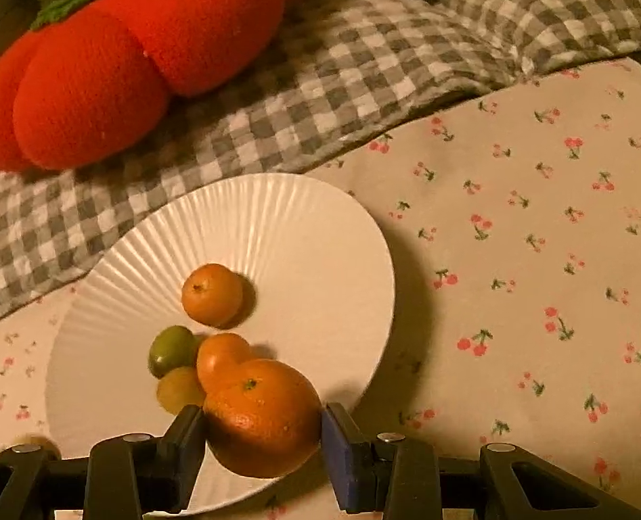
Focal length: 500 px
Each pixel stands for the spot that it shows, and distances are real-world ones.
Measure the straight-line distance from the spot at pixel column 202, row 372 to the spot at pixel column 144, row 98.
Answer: 20.5 cm
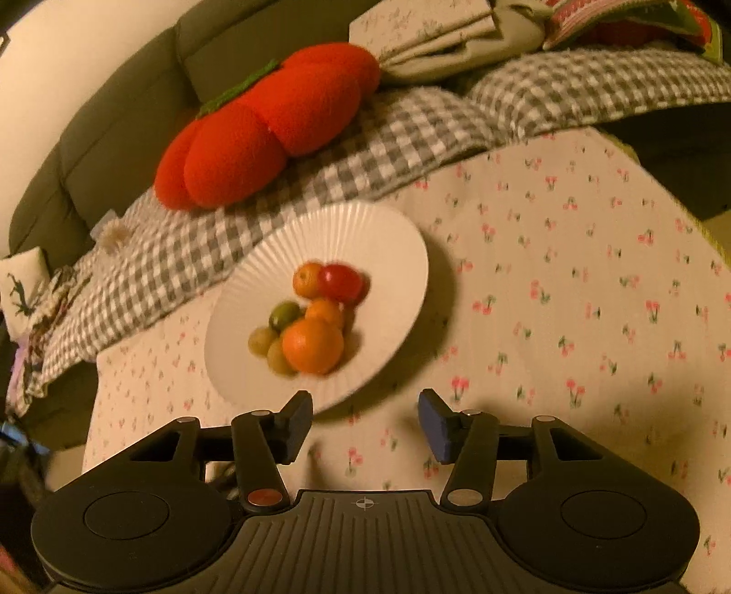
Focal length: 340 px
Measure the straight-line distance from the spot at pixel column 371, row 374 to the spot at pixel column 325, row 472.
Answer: 8.2 cm
